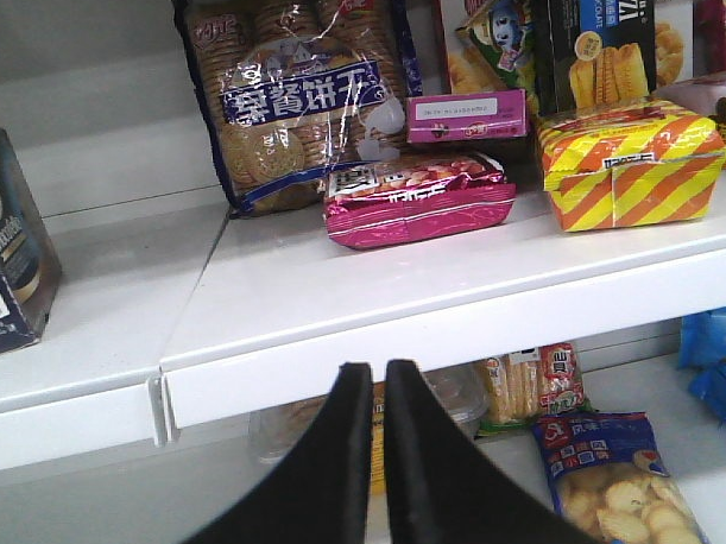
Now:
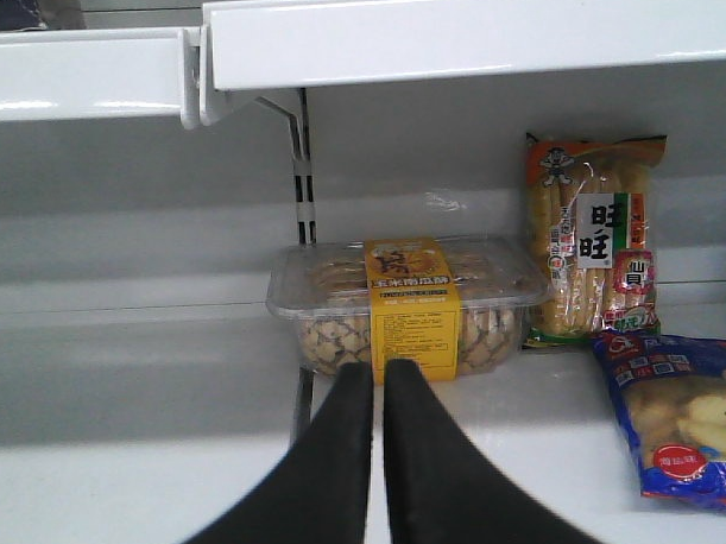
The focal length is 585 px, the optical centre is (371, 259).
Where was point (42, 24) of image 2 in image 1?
[35, 339]
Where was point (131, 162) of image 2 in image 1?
hidden
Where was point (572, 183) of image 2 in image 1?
hidden
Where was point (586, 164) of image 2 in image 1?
hidden
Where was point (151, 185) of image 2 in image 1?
hidden
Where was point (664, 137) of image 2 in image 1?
hidden
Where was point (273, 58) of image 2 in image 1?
[216, 400]
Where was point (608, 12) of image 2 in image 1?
[445, 331]
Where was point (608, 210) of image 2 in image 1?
hidden
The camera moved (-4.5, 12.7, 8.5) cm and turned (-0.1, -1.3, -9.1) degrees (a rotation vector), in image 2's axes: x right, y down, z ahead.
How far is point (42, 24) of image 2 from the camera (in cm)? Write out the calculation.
Match in image 1: (35, 339)
Lens distortion: small
Without the rotation = (35, 339) rotated by (0.1, 1.3, 9.1) degrees = (44, 285)
Shift in y = 285 - 24 = 261 px
Pixels from centre = 285 - 259 = 26 px
Depth = (focal length × move down - pixels from centre × move ahead) / shift = (585 × 12.7 - 26 × 8.5) / 261 = (7429.5 - 221) / 261 = 7208.5 / 261 = 27.6 cm
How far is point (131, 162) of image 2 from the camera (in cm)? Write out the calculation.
Match in image 1: hidden, so can't triangulate
Estimated depth ≈ 57.0 cm
